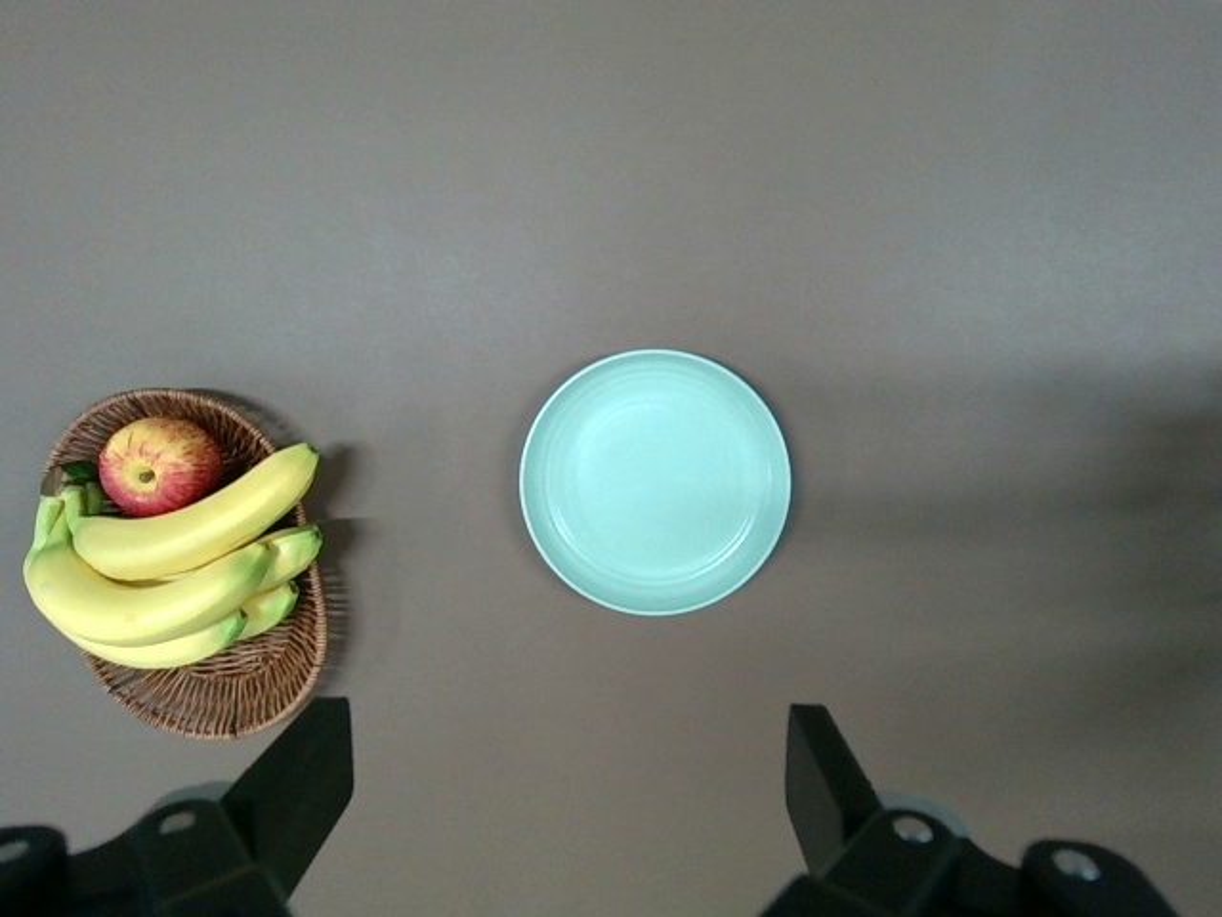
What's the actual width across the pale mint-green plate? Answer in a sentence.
The pale mint-green plate is approximately 20.0 centimeters in width.
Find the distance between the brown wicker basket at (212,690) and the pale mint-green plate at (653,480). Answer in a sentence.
The straight-line distance between the brown wicker basket and the pale mint-green plate is 39.8 centimeters.
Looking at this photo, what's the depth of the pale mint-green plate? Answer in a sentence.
The pale mint-green plate is at a depth of 56.3 centimeters.
